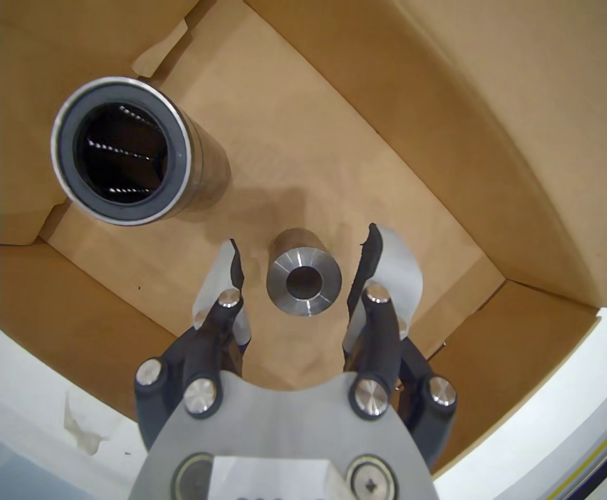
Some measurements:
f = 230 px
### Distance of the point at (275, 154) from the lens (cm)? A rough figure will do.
14 centimeters.

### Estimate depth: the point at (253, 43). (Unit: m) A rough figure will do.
Approximately 0.12 meters.

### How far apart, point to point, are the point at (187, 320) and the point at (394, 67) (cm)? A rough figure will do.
~19 centimeters

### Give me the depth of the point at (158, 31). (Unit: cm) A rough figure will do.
11 centimeters from the camera.

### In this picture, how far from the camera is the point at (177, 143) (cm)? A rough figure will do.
That's 8 centimeters.

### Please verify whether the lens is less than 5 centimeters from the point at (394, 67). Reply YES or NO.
NO

